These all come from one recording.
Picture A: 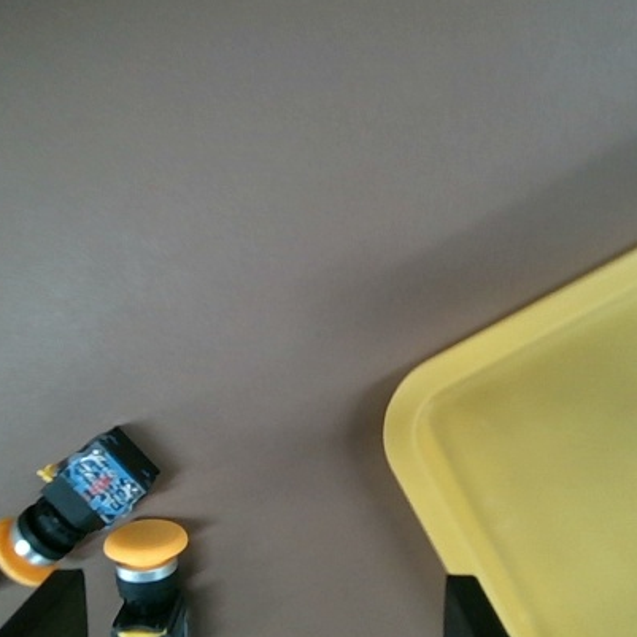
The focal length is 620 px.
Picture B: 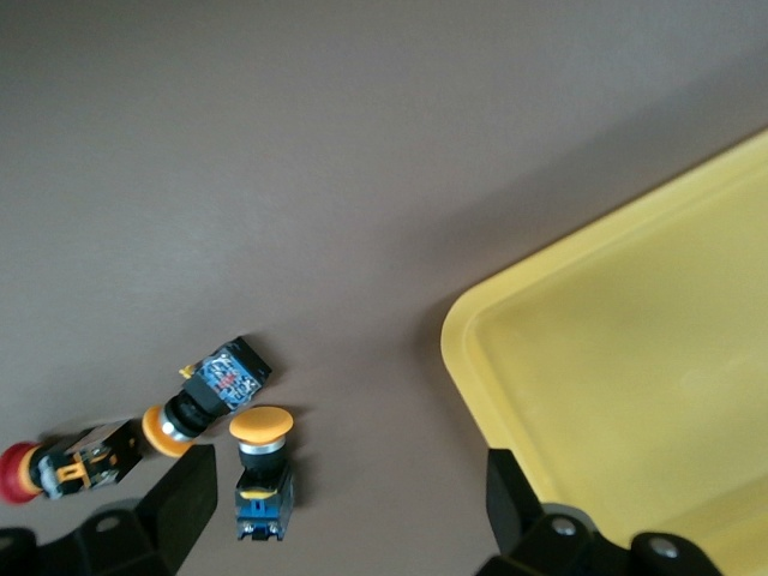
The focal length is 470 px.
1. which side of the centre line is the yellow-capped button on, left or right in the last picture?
left
